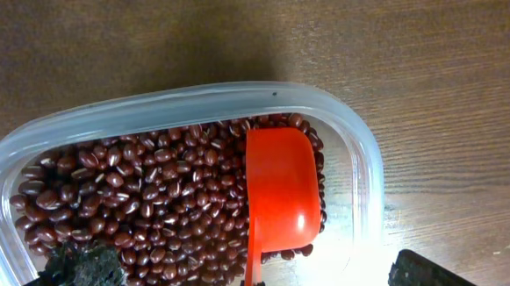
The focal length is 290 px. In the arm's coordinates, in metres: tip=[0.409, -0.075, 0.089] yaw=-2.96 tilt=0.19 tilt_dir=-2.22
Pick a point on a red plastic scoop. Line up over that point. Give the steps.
Red plastic scoop: at (282, 180)
Spot straight below the gripper: (244, 196)
Gap right in the image ≈ 0.014 m
Gap up in the image ≈ 0.017 m
Image right, in the arm's axes = (cos(yaw), sin(yaw)) = (cos(-2.96), sin(-2.96)) = (-0.984, -0.181)
Image up, in the arm's axes = (-sin(yaw), cos(yaw)) = (0.181, -0.984)
Move = gap right × image right + gap up × image up = 0.014 × (-0.984, -0.181) + 0.017 × (0.181, -0.984) = (-0.011, -0.019) m
New position = tip + move = (0.409, -0.075) + (-0.011, -0.019) = (0.398, -0.094) m
Distance to move = √((-0.011)² + (-0.019)²) = 0.022 m
Lined up before the move (within 0.02 m)? 0.022 ≥ 0.02, so no
